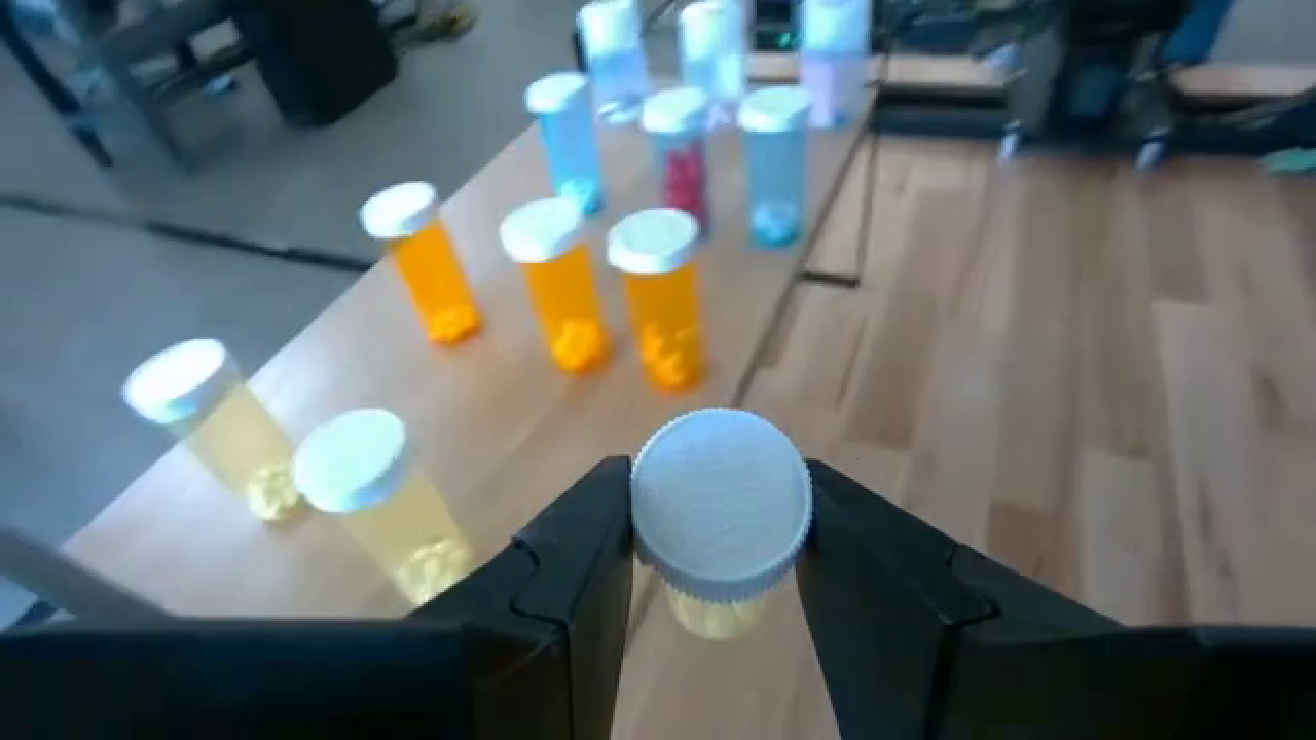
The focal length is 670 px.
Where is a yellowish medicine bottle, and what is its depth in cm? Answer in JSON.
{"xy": [541, 227], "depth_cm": 22.1}
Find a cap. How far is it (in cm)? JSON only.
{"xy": [720, 473], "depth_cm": 9.3}
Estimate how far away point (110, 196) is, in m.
2.725
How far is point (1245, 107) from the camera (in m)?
0.542
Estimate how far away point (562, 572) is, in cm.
6.8
